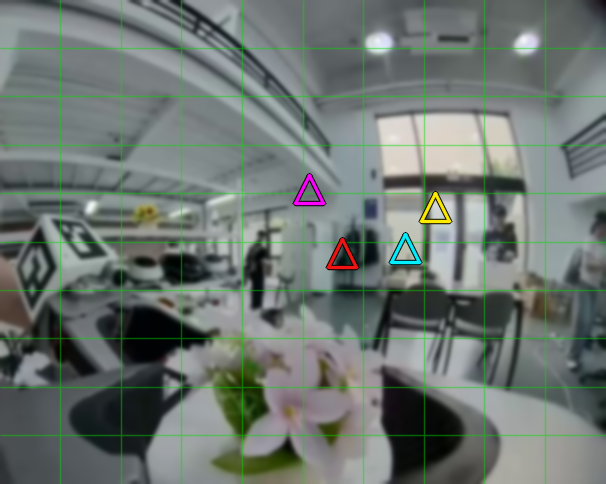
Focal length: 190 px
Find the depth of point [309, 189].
The depth is 4.90m.
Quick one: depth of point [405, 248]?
Roughly 4.16m from the viewpoint.
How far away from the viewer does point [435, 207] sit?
4.00m or so.
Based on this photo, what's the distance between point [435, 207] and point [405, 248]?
About 1.16m.
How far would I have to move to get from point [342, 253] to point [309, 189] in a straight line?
About 1.83m apart.
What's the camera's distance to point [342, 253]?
I'd say 4.48m.
